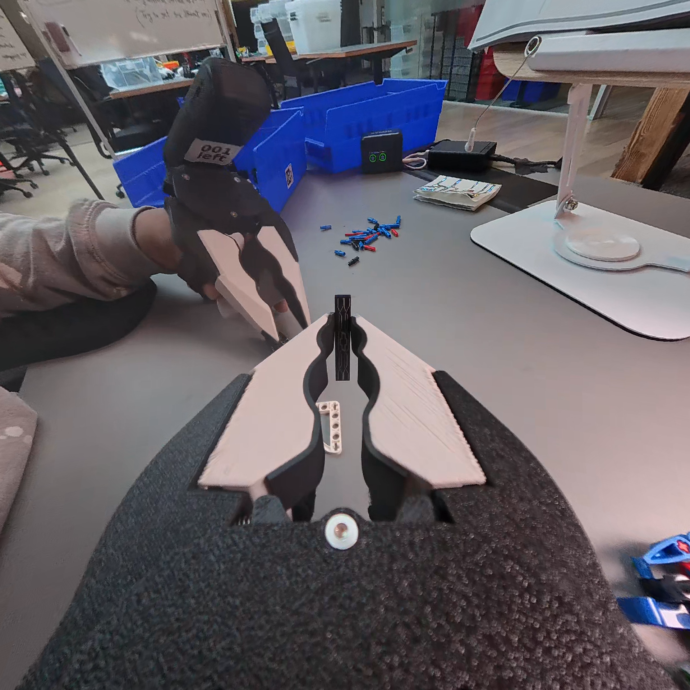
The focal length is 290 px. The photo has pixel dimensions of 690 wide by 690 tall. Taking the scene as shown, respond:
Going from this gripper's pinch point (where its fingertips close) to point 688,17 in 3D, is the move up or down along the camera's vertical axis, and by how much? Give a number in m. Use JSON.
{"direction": "up", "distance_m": 0.174}

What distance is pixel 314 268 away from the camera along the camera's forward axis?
13.88 inches

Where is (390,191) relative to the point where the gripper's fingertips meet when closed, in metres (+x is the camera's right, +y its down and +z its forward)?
(0.077, -0.244, 0.336)

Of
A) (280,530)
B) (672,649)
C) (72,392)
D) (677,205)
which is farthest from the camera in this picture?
(677,205)

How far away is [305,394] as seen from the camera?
86 millimetres

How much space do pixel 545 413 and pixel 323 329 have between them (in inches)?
6.77

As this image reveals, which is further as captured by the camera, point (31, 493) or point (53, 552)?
point (31, 493)

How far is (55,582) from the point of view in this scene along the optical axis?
161 mm

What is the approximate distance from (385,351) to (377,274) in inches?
9.41

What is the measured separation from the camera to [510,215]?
1.244ft

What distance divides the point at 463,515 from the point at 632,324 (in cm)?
27.8

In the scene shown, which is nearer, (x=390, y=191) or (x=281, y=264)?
(x=281, y=264)

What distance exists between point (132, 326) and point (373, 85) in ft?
2.53

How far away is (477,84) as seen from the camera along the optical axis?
13.218 ft

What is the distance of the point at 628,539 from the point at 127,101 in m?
3.59

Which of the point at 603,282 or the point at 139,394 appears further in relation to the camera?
the point at 603,282

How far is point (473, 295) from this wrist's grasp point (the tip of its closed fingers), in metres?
0.19

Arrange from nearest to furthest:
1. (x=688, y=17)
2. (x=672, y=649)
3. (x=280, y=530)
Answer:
(x=280, y=530), (x=672, y=649), (x=688, y=17)

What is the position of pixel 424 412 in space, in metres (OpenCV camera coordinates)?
(0.022, 0.019, 0.081)

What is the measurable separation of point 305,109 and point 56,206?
3557 millimetres

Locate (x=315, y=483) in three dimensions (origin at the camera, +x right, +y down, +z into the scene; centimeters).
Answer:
(-0.8, 3.7, 7.7)

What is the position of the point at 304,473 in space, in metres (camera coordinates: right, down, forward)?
(-0.010, 0.031, 0.070)

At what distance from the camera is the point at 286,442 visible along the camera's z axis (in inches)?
2.84

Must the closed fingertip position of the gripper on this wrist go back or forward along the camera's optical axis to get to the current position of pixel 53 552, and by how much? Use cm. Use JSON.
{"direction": "forward", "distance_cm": 1.9}

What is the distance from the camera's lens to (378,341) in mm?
112

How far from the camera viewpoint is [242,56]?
424.4 centimetres

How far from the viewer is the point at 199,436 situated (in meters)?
0.07
